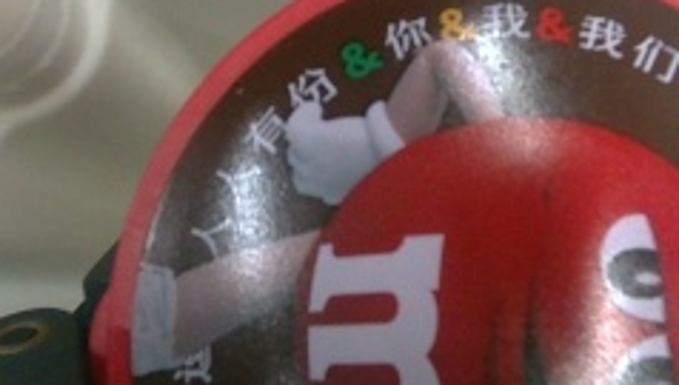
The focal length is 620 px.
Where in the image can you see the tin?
[512,252]

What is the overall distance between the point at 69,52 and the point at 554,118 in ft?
0.17

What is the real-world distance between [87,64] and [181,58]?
0.065 ft

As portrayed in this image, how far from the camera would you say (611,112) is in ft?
0.15

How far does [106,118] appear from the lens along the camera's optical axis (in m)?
0.08

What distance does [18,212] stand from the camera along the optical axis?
0.249ft

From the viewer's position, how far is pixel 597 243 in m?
0.05

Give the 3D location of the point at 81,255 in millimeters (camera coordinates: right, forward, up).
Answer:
(-36, 91, -9)

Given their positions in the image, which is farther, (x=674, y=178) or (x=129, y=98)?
(x=129, y=98)

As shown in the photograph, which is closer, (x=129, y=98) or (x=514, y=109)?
(x=514, y=109)

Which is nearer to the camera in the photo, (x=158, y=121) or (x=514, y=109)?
(x=514, y=109)

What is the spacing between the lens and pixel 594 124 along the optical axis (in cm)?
4.7

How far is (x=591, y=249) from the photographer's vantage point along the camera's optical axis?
48 millimetres

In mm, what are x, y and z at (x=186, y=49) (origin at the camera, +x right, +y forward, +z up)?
(-22, 91, 21)

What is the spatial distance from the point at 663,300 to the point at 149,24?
0.07 m

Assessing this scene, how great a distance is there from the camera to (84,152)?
0.08 m

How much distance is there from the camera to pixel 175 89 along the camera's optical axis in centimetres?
9.5

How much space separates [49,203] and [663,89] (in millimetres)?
71
